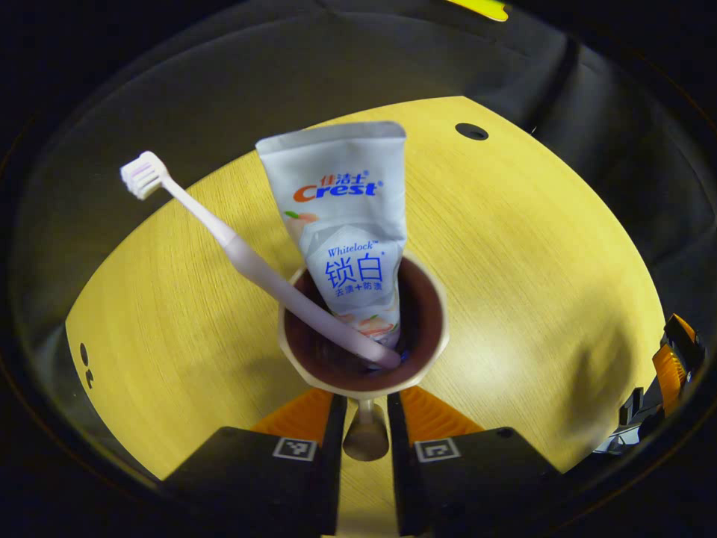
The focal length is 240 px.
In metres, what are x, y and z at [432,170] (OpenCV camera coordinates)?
(0.086, -0.134, 0.254)

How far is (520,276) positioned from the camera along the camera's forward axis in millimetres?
203

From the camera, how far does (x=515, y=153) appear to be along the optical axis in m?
0.273

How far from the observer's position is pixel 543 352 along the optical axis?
0.564 ft

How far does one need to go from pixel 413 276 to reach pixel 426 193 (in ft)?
0.561

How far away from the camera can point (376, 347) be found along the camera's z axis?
4.33 inches

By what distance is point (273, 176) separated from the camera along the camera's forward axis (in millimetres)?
65

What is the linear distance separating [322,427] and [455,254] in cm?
19.5

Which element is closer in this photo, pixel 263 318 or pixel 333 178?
pixel 333 178

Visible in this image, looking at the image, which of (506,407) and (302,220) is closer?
(302,220)

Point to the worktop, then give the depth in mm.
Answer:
[533, 254], 210 mm

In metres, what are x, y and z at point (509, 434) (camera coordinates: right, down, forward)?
(0.055, 0.069, 0.054)

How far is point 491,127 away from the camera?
0.295m

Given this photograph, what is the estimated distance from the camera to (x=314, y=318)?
0.313 ft

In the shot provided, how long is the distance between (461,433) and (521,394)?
15.8 centimetres

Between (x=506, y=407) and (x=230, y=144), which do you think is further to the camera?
(x=230, y=144)

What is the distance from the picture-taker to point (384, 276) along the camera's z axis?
9.3 cm
